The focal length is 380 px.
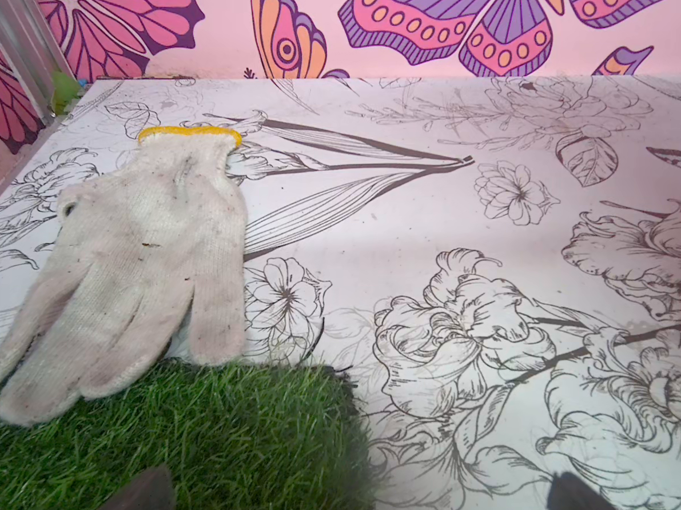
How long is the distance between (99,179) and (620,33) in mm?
478

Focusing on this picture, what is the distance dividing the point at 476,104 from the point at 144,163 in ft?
0.925

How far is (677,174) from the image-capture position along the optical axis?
0.277 meters

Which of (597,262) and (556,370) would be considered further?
(597,262)

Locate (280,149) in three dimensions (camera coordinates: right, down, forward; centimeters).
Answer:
(-4.7, -7.8, 31.5)

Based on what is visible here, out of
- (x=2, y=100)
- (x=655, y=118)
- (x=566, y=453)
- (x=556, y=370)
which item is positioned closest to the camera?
(x=566, y=453)

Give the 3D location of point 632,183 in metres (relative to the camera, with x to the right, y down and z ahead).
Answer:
(0.214, -0.049, 0.273)

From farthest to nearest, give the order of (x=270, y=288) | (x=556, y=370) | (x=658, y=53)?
1. (x=658, y=53)
2. (x=270, y=288)
3. (x=556, y=370)

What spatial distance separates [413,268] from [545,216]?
103 mm

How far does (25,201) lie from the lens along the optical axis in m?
0.286

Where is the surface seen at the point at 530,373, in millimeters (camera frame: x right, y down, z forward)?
(93, 55, 181)

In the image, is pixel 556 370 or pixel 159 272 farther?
pixel 159 272

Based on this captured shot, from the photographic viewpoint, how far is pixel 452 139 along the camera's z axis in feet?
1.044

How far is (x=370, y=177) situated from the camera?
0.942ft

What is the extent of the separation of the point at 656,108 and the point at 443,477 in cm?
37.4

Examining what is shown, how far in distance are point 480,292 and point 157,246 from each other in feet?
0.626

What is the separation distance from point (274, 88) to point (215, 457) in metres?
0.325

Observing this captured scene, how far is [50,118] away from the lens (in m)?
0.397

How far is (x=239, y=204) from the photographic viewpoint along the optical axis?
0.264m

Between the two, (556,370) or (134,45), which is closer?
(556,370)

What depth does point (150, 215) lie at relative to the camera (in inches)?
9.94

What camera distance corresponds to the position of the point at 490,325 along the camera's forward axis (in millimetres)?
200

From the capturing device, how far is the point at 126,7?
1.193ft
